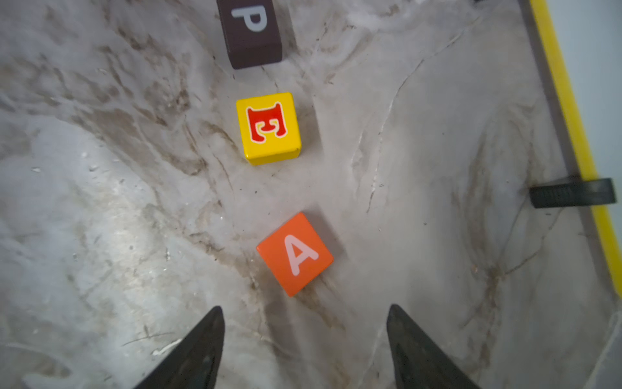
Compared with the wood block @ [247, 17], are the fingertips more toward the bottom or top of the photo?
The fingertips are closer to the bottom edge than the wood block @ [247, 17].
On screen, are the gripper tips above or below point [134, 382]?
In the shot, the gripper tips are above point [134, 382].
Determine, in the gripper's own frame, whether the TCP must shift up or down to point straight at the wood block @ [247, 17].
You'd move up.
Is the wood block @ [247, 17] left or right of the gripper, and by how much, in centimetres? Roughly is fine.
Looks like 3 centimetres left.
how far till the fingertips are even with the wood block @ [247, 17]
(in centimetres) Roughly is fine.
The wood block @ [247, 17] is 8 centimetres ahead.
